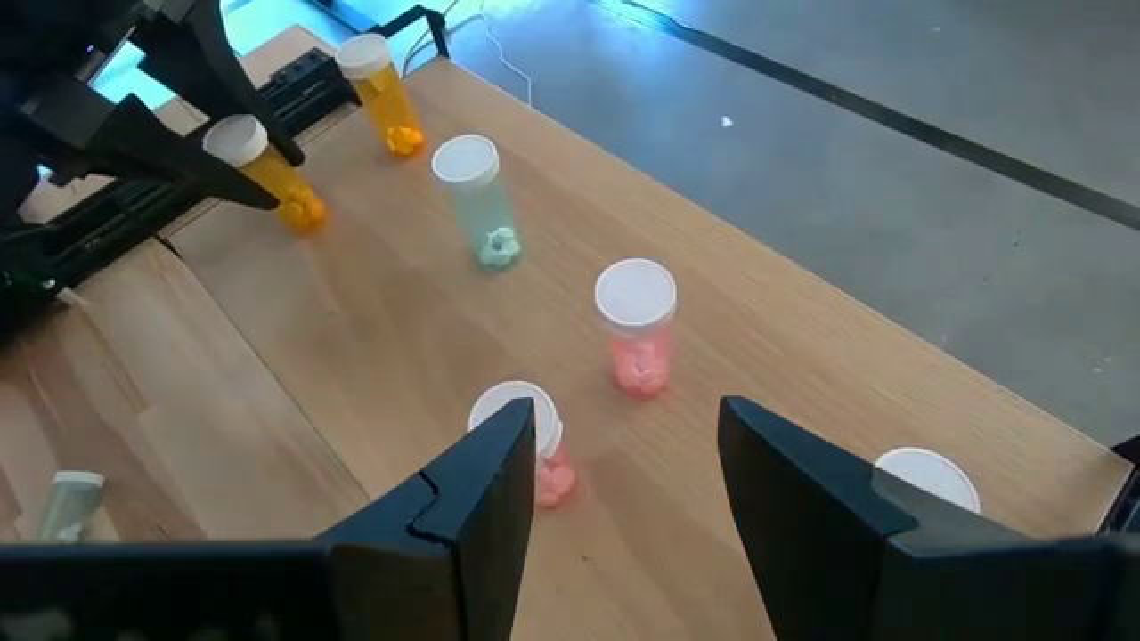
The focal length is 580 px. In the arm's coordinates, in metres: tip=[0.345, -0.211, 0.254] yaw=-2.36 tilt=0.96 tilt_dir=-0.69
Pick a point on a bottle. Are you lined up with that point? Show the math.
Bottle: pixel (273, 177)
Spot straight below the gripper: (659, 554)
Error right in the image: about -0.165 m
Error up in the image: about 0.158 m
Image right, in the arm's axes = (cos(yaw), sin(yaw)) = (cos(-2.36), sin(-2.36)) = (-0.710, -0.704)
Image up, in the arm's axes = (-sin(yaw), cos(yaw)) = (0.704, -0.710)
Move = error right * image right + error up * image up = -0.165 * (-0.710, -0.704) + 0.158 * (0.704, -0.710) = (0.228, 0.004) m
Goal = tip + move = (0.345, -0.211) + (0.228, 0.004) = (0.573, -0.207) m
Distance to move = sqrt(0.228^2 + 0.004^2) = 0.228 m
Lined up (within 0.02 m)? 0.228 >= 0.02, so no
